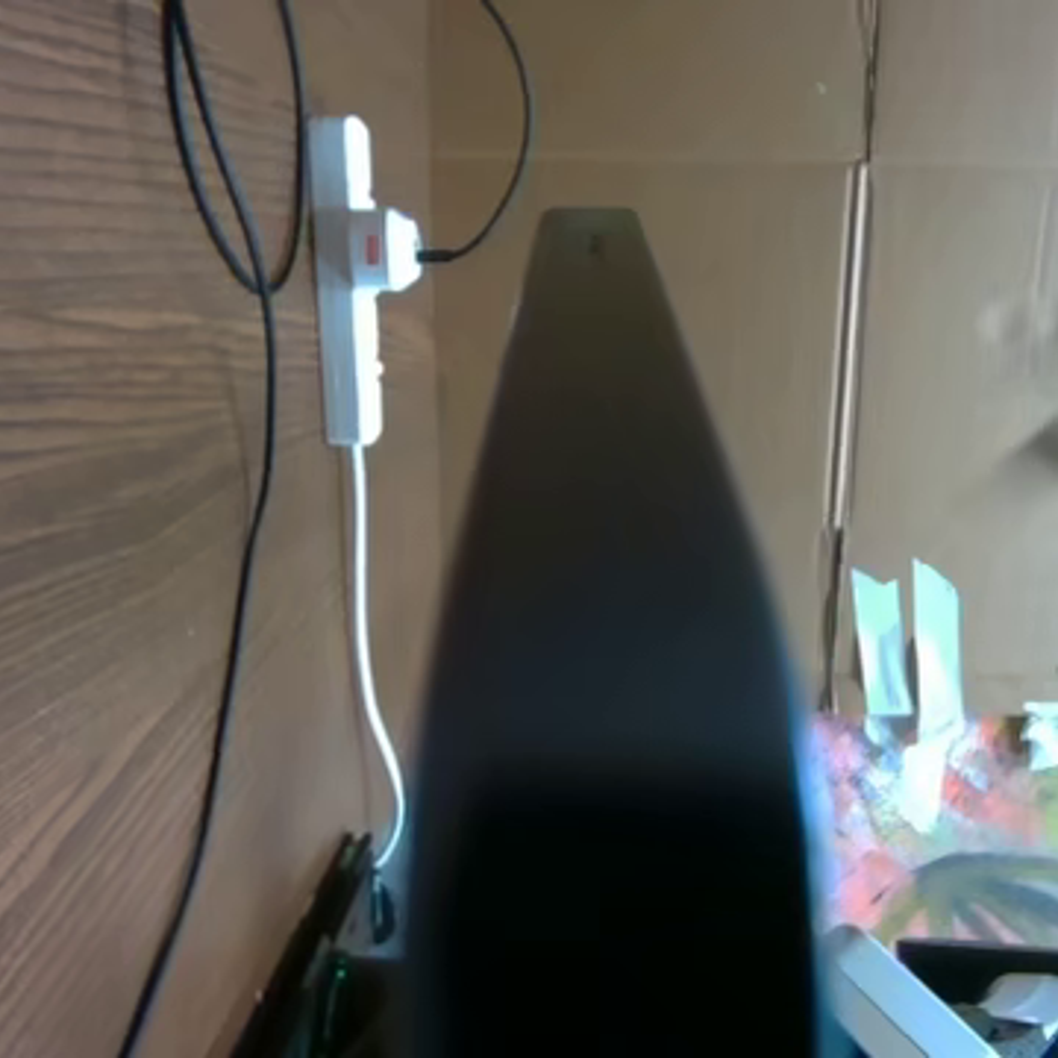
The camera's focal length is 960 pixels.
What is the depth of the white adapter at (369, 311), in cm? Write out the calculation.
Actual size ≈ 19.8 cm
Endpoints: (357, 118), (378, 432)
Size in pixels = sqrt((378 - 357)^2 + (432 - 118)^2) = 315 px
Depth = focal length * actual size / size in pixels = 960 * 19.8 / 315 = 60.3 cm
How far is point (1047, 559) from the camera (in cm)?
105.7
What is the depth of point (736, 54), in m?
0.945
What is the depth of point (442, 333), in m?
1.010
